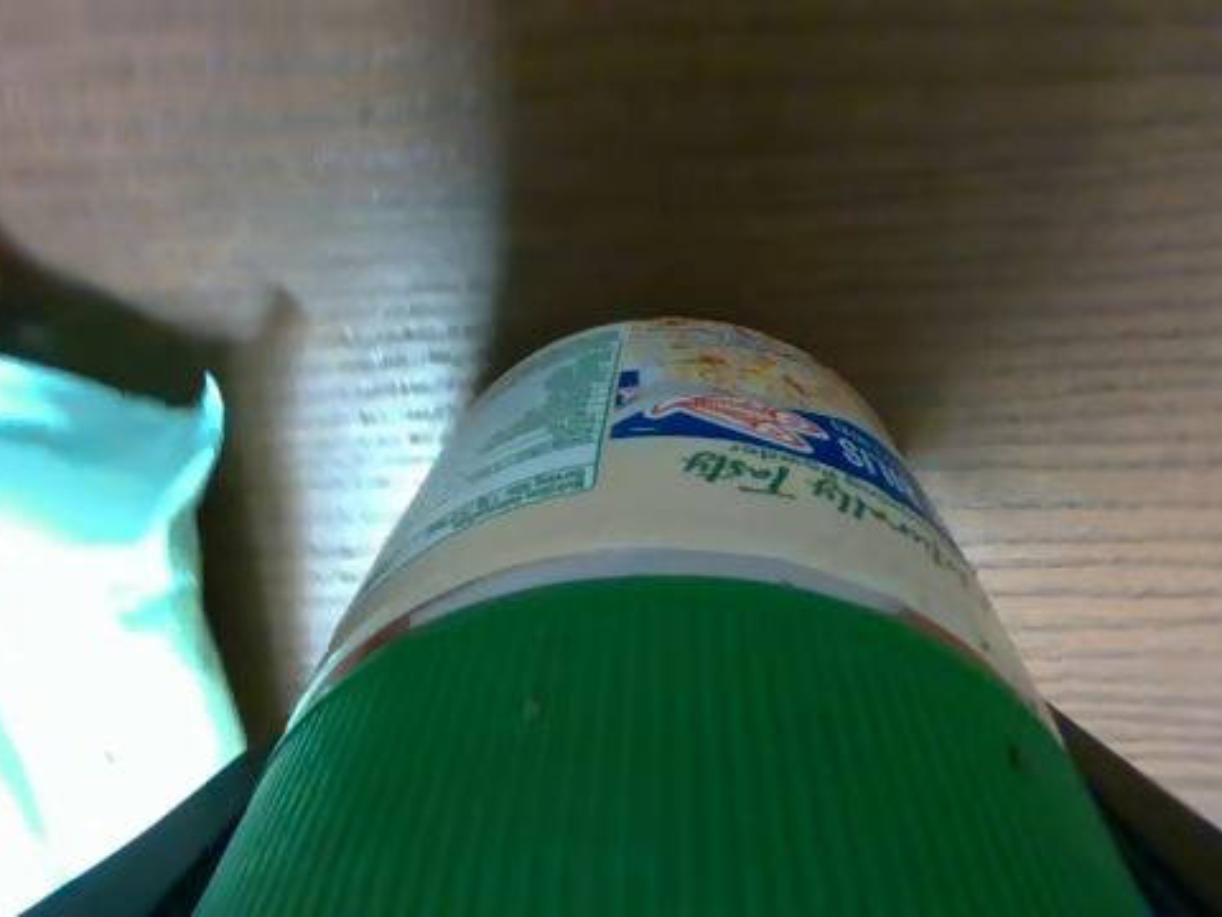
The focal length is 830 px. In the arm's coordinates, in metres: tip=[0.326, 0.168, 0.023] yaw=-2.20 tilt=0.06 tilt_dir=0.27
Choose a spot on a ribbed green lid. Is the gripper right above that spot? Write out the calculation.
Ribbed green lid: at (681, 750)
Where the gripper would land: (658, 600)
Error right in the image ≈ 0.004 m
Error up in the image ≈ 0.034 m (as if seen from straight overhead; perspective puts the point's pixel below the landing spot)
Image right, in the arm's axes = (cos(yaw), sin(yaw)) = (cos(-2.20), sin(-2.20)) = (-0.589, -0.808)
Image up, in the arm's axes = (-sin(yaw), cos(yaw)) = (0.808, -0.589)
Move = error right × image right + error up × image up = 0.004 × (-0.589, -0.808) + 0.034 × (0.808, -0.589) = (0.025, -0.023) m
New position = tip + move = (0.326, 0.168) + (0.025, -0.023) = (0.351, 0.145) m
Distance to move = √(0.025² + (-0.023)²) = 0.034 m
Lined up (within 0.02 m)? 0.034 ≥ 0.02, so no
